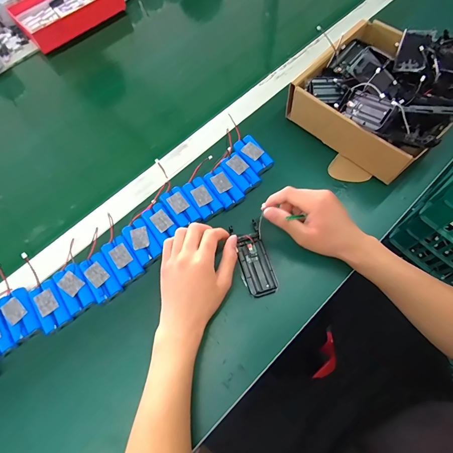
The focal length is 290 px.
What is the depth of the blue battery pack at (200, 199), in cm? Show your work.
Opposite edges: (188, 182), (212, 215)
Real span ≈ 6.4 cm
Apparent span = √((212 − 188)² + (215 − 182)²) = 41 px
Distance = focal length × real span / apparent span = 290 × 6.4 / 41 = 45.3 cm
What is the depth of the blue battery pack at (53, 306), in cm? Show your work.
Opposite edges: (39, 284), (61, 327)
Real span ≈ 6.4 cm
Apparent span = √((61 − 39)² + (327 − 284)²) = 48 px
Distance = focal length × real span / apparent span = 290 × 6.4 / 48 = 38.7 cm
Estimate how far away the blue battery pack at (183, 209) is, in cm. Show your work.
Opposite edges: (173, 187), (197, 222)
Real span ≈ 6.3 cm
Apparent span = √((197 − 173)² + (222 − 187)²) = 42 px
Distance = focal length × real span / apparent span = 290 × 6.3 / 42 = 43.5 cm
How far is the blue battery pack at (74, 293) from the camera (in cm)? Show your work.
Opposite edges: (66, 266), (87, 308)
Real span ≈ 6.5 cm
Apparent span = √((87 − 66)² + (308 − 266)²) = 47 px
Distance = focal length × real span / apparent span = 290 × 6.5 / 47 = 40.1 cm
